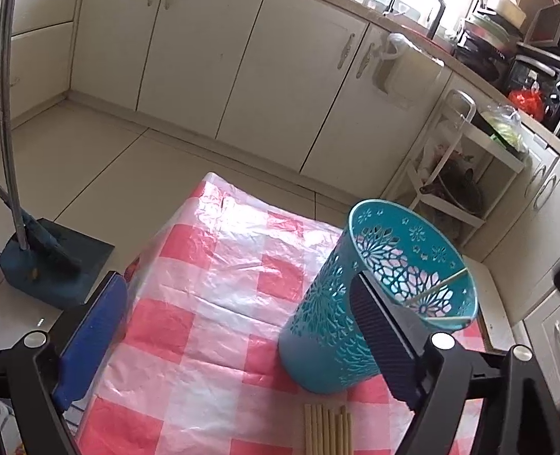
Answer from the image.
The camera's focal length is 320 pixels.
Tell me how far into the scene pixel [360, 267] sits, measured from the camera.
about 20.0 cm
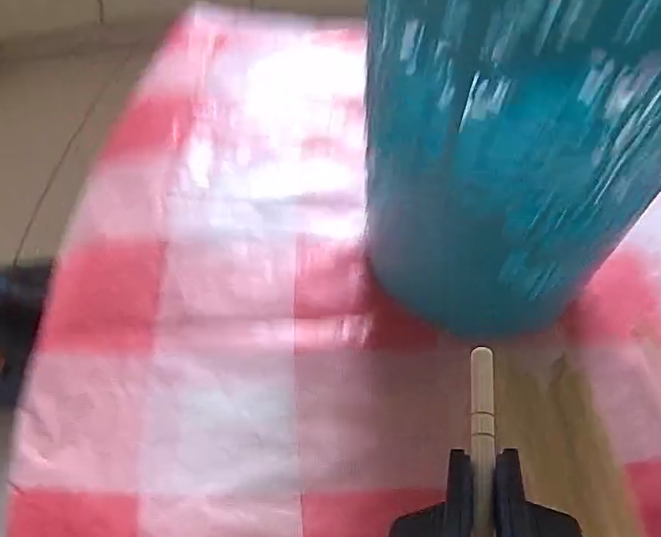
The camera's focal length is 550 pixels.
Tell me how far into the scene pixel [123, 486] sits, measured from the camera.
about 17.3 cm
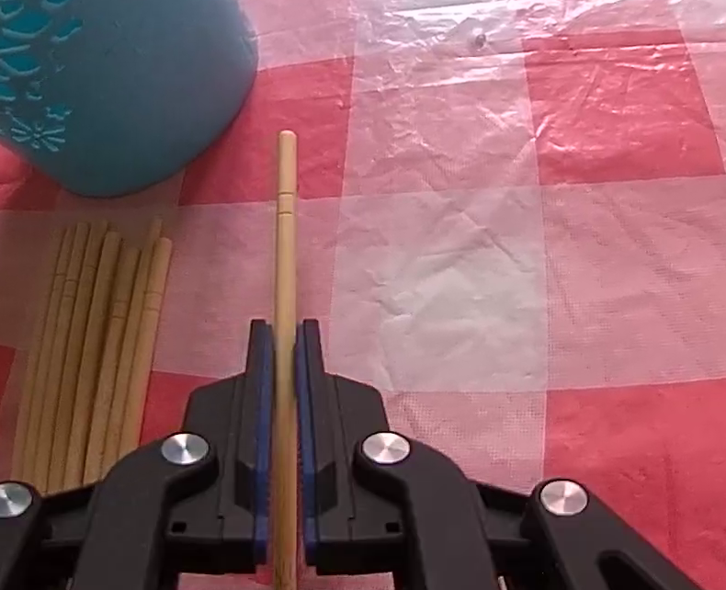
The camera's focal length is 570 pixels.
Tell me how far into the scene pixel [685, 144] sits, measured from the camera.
about 14.3 cm
